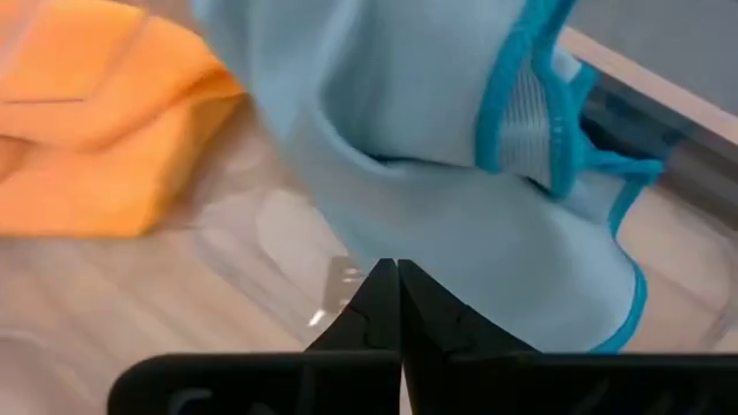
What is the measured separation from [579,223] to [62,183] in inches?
9.92

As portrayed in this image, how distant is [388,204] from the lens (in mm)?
133

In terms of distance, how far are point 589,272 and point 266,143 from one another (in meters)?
0.155

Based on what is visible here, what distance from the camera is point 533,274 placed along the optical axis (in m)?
0.143

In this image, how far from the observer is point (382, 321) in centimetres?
6.9

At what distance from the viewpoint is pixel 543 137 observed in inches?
4.55

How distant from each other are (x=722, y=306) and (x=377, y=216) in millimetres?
148

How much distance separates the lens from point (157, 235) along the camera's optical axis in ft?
0.643

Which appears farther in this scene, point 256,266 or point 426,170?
point 256,266

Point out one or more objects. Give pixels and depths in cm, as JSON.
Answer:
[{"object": "crumpled light blue microfiber towel", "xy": [462, 173], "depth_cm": 12.7}]

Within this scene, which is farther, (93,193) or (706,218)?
(93,193)

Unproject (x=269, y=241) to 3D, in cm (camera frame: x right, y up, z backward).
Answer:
(-4.8, -1.6, -18.6)

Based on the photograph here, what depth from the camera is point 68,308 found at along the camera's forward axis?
20.1 cm

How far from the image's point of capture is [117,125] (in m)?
0.192

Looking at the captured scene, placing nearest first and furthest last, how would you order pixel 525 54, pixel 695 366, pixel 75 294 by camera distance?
pixel 695 366 → pixel 525 54 → pixel 75 294

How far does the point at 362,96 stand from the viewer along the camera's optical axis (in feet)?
0.370

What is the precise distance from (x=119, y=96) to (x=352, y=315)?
7.34 inches

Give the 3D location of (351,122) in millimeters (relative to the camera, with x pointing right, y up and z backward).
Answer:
(-4, 27, -116)
